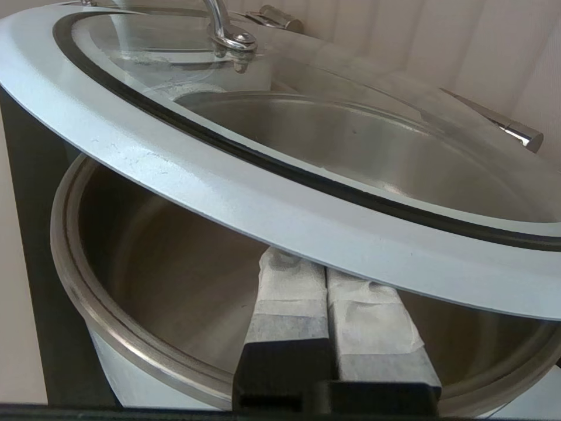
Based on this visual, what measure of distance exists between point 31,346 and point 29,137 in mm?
347

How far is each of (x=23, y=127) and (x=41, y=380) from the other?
416 millimetres

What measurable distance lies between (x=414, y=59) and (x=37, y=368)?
47.9cm

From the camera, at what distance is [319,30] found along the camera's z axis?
1.926 ft

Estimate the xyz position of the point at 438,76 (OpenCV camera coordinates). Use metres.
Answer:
(0.184, -0.155, 0.432)

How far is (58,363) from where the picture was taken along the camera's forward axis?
249 mm

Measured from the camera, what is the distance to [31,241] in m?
0.344

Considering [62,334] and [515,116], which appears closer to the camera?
[62,334]

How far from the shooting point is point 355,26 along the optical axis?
522 mm

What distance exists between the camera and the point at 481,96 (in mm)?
393

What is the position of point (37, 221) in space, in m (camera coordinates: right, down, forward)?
(-0.235, 0.011, 0.367)

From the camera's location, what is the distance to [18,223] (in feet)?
1.195

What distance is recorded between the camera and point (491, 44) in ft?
1.221

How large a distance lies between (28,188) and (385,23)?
18.32 inches

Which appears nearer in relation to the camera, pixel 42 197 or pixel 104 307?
pixel 104 307

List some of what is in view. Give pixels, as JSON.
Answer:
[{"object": "pot", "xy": [146, 275]}, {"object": "lid", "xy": [286, 199]}]

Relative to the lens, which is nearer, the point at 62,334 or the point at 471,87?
the point at 62,334

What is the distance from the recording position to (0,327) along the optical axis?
0.886 feet
